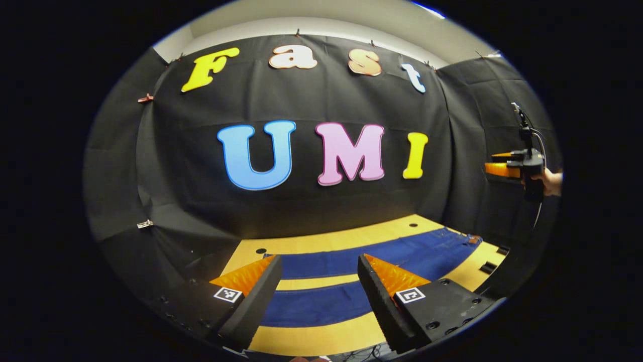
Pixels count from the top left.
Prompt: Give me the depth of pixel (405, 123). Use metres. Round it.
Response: About 0.71 metres.

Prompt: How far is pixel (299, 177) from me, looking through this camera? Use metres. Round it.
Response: About 0.67 metres.

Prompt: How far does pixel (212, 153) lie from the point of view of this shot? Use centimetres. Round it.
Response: About 55 centimetres.

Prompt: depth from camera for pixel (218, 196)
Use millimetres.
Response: About 608 millimetres.

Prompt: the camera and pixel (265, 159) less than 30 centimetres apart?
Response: Nope.

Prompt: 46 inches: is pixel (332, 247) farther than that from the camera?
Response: Nope.

